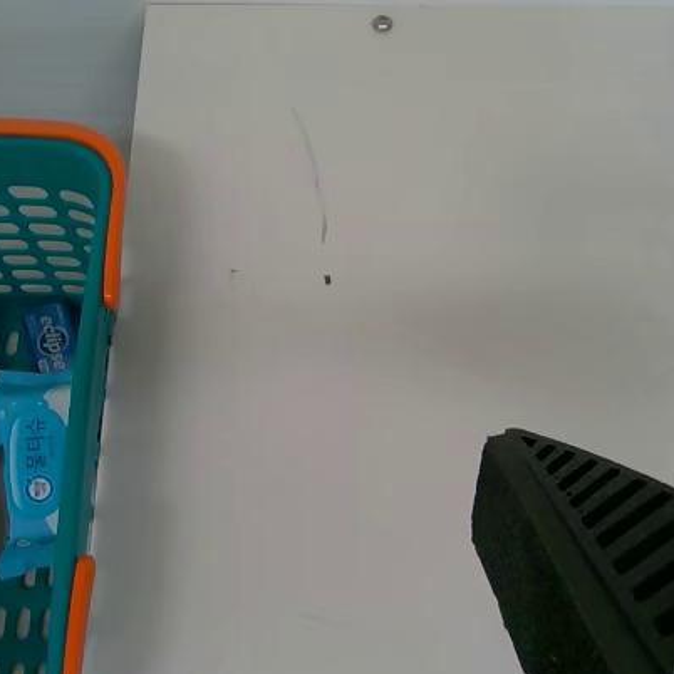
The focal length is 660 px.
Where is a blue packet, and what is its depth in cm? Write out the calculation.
Pixel: (29, 403)
Opposite edges: (28, 373), (28, 569)
Span in the image = 569 − 373 = 196 px
Actual span ≈ 14.1 cm
Depth = focal length × actual span / span in the image = 660 × 14.1 / 196 = 47.5 cm
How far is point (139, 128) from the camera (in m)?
0.435
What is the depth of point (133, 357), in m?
0.382
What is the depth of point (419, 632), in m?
0.332
